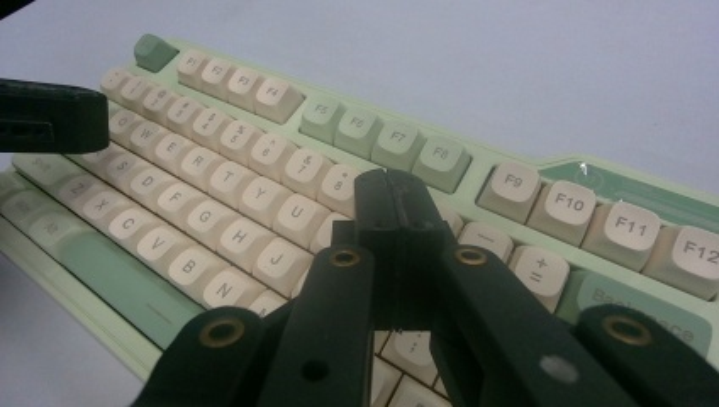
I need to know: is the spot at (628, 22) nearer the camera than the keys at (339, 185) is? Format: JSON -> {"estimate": false}
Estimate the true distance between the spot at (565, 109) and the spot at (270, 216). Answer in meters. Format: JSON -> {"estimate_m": 0.165}
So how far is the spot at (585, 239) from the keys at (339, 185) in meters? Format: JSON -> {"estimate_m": 0.088}
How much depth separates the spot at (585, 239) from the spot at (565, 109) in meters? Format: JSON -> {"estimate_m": 0.074}
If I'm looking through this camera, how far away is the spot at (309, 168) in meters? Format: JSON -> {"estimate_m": 0.149}
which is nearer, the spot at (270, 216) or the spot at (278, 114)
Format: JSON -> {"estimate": "spot at (270, 216)"}
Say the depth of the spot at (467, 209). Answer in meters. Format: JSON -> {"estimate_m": 0.138}
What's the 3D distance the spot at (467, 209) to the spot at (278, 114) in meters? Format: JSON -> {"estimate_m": 0.095}
